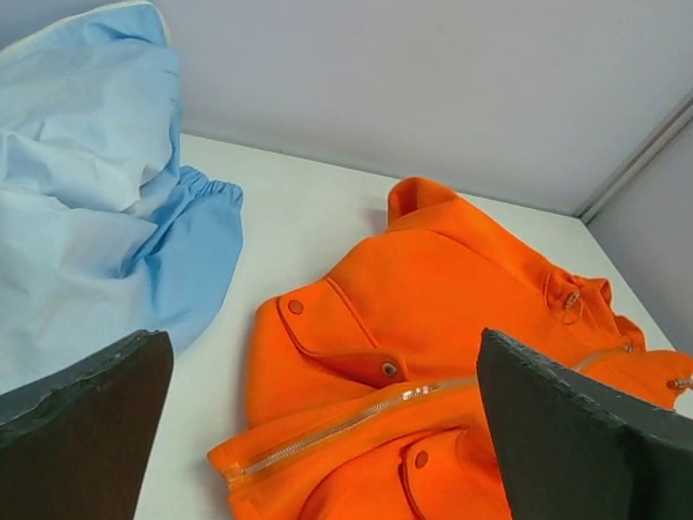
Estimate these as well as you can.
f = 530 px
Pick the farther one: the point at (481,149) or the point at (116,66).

The point at (481,149).

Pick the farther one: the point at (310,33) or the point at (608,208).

The point at (608,208).

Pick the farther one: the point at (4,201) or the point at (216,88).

The point at (216,88).

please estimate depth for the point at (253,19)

About 636 millimetres.

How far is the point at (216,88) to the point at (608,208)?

About 760 millimetres.

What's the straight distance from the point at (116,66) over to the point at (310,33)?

About 254 millimetres.

